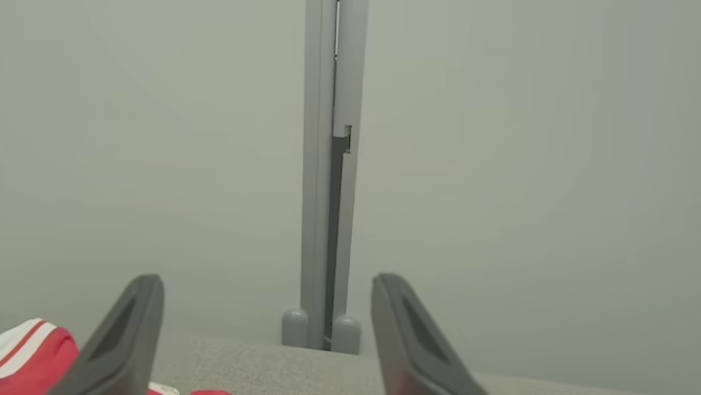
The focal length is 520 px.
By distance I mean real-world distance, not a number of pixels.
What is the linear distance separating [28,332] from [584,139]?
1.924 feet

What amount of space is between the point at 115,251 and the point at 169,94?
25.1 centimetres

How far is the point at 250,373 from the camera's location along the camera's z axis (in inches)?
14.12

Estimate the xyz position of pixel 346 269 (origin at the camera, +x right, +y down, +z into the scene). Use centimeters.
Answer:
(-0.6, 9.7, 69.9)

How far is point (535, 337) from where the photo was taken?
0.69 meters

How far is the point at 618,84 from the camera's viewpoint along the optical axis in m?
0.61

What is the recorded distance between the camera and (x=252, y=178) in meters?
0.68

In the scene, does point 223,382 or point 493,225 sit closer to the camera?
point 223,382

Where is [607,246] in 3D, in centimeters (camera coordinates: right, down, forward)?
(29.4, 5.9, 65.4)

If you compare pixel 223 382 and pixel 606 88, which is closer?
pixel 223 382

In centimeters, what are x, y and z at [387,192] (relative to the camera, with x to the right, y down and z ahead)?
(4.4, -0.6, 66.7)

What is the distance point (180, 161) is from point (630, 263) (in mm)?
564

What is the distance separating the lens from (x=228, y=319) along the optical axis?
28.86 inches

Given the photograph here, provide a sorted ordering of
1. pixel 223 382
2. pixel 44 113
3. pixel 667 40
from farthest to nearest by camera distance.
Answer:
pixel 44 113 → pixel 667 40 → pixel 223 382

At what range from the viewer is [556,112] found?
624 millimetres

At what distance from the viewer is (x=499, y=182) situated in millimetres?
650

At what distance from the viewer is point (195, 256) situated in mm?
712

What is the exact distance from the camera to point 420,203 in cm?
66.6

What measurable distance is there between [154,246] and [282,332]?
8.82 inches

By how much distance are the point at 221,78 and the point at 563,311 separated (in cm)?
51.4

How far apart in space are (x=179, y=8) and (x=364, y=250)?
0.38m

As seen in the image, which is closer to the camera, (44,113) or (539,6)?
(539,6)

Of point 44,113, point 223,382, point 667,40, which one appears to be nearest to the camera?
point 223,382
